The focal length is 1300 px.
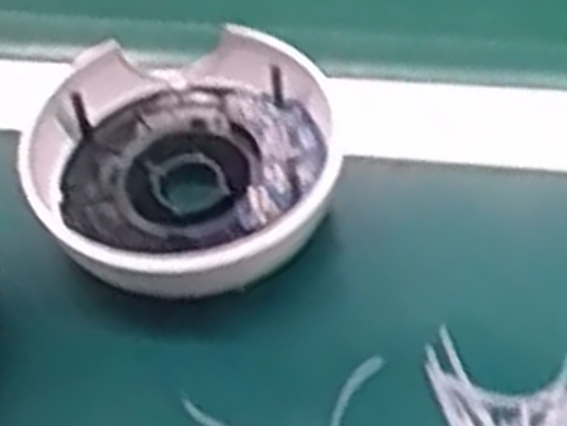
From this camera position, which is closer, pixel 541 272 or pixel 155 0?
pixel 541 272

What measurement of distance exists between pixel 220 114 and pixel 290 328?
0.307 ft

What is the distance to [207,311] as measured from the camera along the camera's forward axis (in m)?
0.472

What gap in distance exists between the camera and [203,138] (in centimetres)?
50.6

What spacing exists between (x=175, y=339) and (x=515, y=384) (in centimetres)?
12.0

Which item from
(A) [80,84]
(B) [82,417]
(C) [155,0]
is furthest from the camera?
(C) [155,0]

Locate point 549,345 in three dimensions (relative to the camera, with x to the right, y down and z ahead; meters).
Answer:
(0.092, 0.045, 0.453)

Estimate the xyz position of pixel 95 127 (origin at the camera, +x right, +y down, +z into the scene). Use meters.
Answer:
(-0.075, -0.034, 0.514)

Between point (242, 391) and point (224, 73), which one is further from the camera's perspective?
point (224, 73)

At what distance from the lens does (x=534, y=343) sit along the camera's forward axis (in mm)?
453

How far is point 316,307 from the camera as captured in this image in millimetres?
471

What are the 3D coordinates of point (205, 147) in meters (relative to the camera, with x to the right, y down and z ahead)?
(-0.030, -0.025, 0.505)

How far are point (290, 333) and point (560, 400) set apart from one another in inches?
3.76

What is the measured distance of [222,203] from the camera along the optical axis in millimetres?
487

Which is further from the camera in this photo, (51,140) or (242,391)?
(51,140)

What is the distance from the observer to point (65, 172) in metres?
0.497

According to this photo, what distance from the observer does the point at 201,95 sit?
0.514 metres

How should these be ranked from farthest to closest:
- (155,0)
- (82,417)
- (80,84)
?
(155,0)
(80,84)
(82,417)

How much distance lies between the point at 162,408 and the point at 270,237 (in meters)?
0.070

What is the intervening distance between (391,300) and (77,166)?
0.132 meters

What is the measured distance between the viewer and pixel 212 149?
0.504m

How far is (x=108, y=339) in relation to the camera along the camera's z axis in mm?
462

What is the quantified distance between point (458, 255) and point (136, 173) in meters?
0.127
